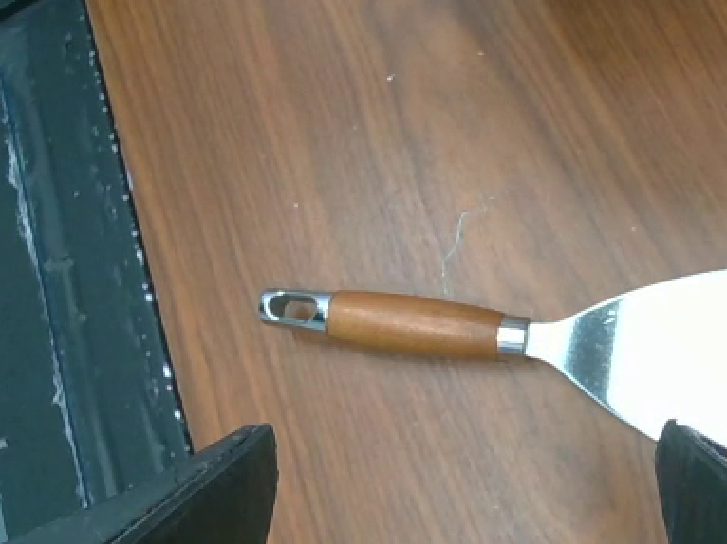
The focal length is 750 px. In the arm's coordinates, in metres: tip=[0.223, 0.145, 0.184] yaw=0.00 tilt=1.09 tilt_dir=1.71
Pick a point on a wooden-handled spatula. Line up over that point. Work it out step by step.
Wooden-handled spatula: at (418, 325)
Spot straight below the gripper: (575, 470)
Offset right in the image: about -0.063 m
Offset up in the image: about 0.063 m
Image right, in the arm's axes = (cos(yaw), sin(yaw)) = (cos(0.00), sin(0.00)) = (1.000, 0.000)
Image up, in the arm's axes = (-sin(yaw), cos(yaw)) = (0.000, 1.000)
Move = offset right * image right + offset up * image up = -0.063 * (1.000, 0.000) + 0.063 * (0.000, 1.000) = (-0.063, 0.063) m
New position = tip + move = (0.223, 0.145) + (-0.063, 0.063) = (0.160, 0.208) m
Distance to move = sqrt((-0.063)^2 + 0.063^2) = 0.089 m
Already lined up (within 0.02 m)? 0.089 >= 0.02, so no
